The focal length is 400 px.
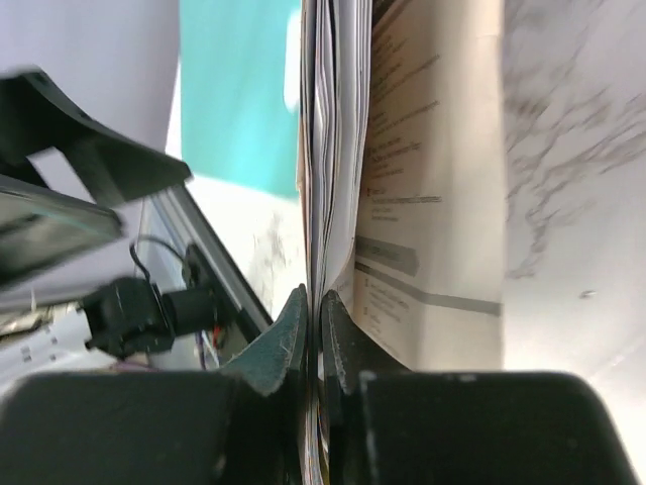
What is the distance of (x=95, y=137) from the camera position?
257 mm

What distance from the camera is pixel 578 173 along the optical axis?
0.653ft

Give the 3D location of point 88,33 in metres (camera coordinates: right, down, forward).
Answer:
(-0.309, -0.278, 0.519)

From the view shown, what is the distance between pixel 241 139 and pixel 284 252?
14.2 cm

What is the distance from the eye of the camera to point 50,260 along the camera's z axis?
18.6 cm

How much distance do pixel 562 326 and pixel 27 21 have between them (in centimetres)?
64.0

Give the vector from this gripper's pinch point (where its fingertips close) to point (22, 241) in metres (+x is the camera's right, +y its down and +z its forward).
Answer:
(-0.137, -0.021, 0.032)

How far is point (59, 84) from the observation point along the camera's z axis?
536 millimetres

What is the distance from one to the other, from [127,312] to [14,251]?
0.27 metres

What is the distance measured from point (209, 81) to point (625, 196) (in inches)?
17.91

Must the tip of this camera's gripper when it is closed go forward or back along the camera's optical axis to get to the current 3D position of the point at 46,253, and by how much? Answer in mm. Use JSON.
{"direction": "forward", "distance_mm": 35}

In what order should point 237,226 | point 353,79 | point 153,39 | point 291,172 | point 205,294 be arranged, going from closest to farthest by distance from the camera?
1. point 353,79
2. point 291,172
3. point 237,226
4. point 205,294
5. point 153,39

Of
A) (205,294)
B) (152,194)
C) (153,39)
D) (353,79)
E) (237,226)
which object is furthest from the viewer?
(153,39)

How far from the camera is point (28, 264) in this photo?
0.19 meters

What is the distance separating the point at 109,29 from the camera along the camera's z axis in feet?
1.73

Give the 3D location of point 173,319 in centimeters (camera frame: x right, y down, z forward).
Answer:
(-17.6, 9.1, 46.9)

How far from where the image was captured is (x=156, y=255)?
71.6 centimetres

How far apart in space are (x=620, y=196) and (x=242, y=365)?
0.20m

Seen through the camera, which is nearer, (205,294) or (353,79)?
(353,79)

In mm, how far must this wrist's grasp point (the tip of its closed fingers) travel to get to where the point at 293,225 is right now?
246

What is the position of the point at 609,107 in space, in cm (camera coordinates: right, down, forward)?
(13.8, -6.5, 18.7)

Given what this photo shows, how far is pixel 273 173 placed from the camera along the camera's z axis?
1.336ft

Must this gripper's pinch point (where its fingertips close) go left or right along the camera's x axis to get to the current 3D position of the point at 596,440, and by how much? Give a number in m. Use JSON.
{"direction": "right", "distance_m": 0.023}

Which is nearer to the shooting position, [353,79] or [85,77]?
[353,79]

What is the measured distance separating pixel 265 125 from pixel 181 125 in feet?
0.73

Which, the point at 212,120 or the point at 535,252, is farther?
the point at 212,120

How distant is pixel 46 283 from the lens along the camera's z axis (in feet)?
2.38
